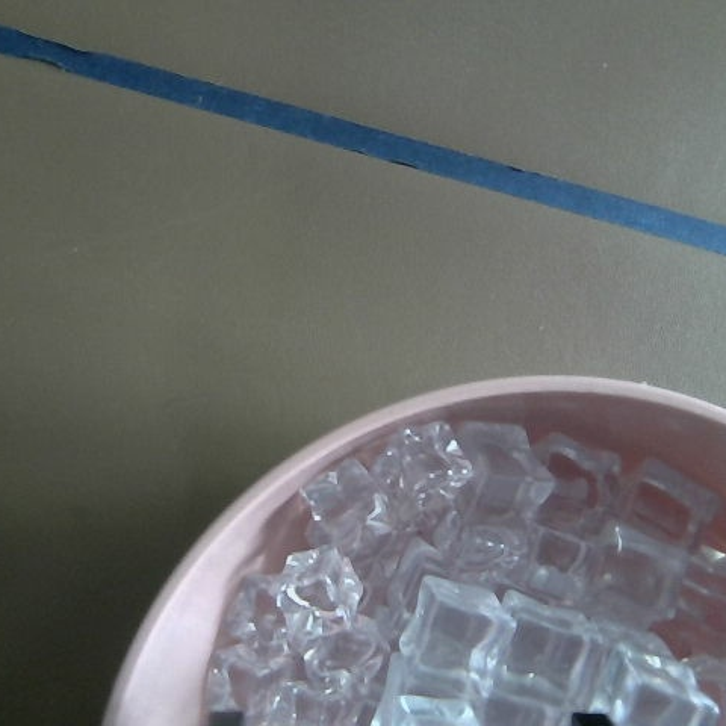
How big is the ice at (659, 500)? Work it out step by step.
Real span ~ 2.5 cm
Opposite edges: (625, 481), (702, 525)
Span in pixels = sqrt((702 - 625)**2 + (525 - 481)**2) = 89 px
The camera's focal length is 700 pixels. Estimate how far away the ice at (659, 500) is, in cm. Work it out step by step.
Distance from the camera = focal length * real span / span in pixels = 700 * 2.5 / 89 = 19.7 cm
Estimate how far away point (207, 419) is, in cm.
24.9
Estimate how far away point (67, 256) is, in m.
0.249
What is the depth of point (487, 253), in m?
0.249
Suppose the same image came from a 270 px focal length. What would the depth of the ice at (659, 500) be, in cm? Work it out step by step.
Distance from the camera = focal length * real span / span in pixels = 270 * 2.5 / 89 = 7.6 cm
